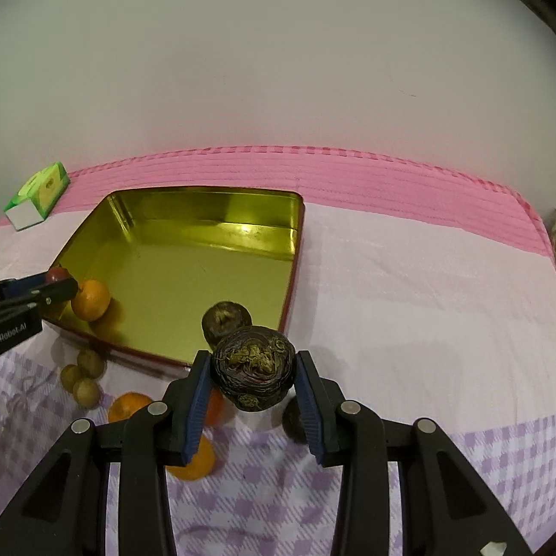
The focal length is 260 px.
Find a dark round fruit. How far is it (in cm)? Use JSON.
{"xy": [252, 363], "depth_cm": 10.5}
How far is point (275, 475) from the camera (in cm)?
14.5
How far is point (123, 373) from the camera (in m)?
0.197
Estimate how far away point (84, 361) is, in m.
0.183
